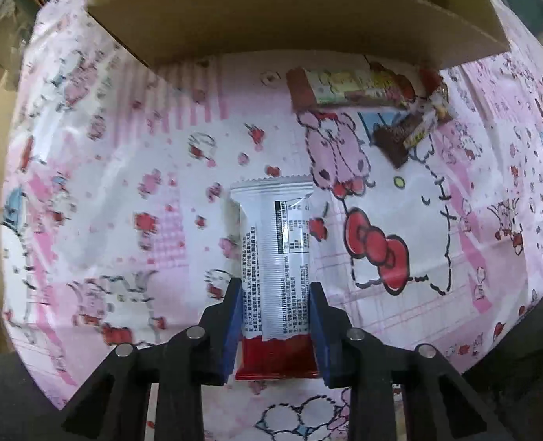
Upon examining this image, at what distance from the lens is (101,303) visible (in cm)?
12.1

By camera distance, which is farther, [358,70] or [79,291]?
[358,70]

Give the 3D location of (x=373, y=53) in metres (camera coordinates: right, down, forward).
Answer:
(0.088, -0.146, 0.160)

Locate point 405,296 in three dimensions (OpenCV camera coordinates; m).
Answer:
(0.085, 0.048, 0.132)

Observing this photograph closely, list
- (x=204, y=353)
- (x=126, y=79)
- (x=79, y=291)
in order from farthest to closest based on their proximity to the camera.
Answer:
(x=126, y=79) > (x=79, y=291) > (x=204, y=353)

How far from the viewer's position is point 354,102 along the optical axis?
149 mm

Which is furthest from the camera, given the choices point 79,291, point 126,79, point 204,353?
point 126,79

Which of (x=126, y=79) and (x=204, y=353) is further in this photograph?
(x=126, y=79)

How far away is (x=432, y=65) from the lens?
0.530 feet

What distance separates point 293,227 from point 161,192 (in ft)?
0.262

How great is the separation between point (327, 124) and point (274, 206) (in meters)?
0.073

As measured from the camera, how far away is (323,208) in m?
0.140

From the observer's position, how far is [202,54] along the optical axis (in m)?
0.148

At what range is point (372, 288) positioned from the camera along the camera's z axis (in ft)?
0.433

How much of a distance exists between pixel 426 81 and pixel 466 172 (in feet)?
0.300

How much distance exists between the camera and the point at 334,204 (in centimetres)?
14.1

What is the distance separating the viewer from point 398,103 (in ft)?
0.502

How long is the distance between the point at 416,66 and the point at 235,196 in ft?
0.683

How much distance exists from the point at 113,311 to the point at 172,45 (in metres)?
0.180

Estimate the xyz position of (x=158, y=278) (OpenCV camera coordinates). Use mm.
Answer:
(-65, 33, 126)

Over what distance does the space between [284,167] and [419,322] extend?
0.439ft

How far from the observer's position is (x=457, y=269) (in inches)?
5.38

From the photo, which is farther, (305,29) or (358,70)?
(358,70)
